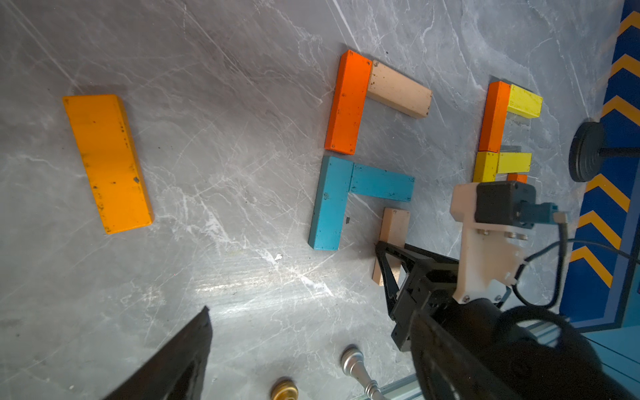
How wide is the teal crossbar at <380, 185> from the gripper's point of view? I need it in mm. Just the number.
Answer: 29
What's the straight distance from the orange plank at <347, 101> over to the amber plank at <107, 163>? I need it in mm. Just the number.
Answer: 198
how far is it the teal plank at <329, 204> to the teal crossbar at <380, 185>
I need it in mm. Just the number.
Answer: 66
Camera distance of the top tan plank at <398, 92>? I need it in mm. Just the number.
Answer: 241
